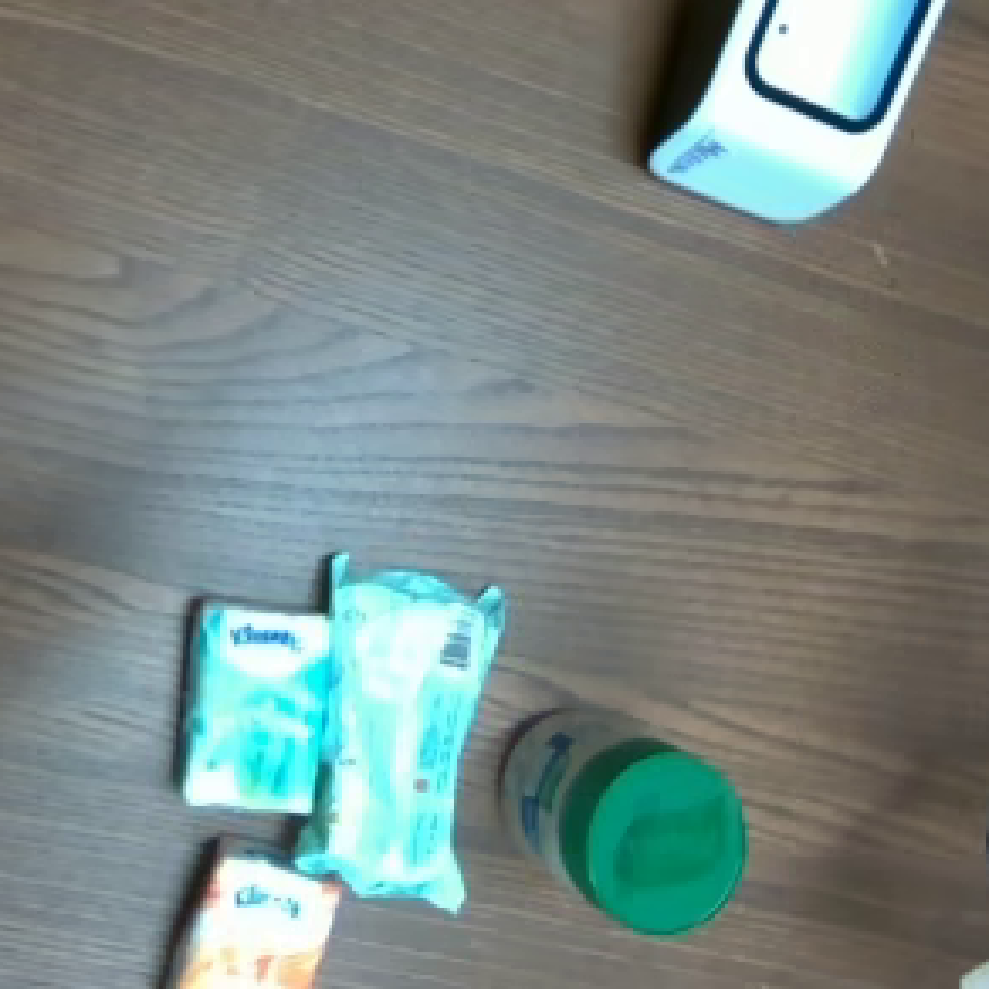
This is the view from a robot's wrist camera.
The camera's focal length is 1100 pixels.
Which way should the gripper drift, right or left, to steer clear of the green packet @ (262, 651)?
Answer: Right.
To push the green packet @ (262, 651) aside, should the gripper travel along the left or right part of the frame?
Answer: Left.
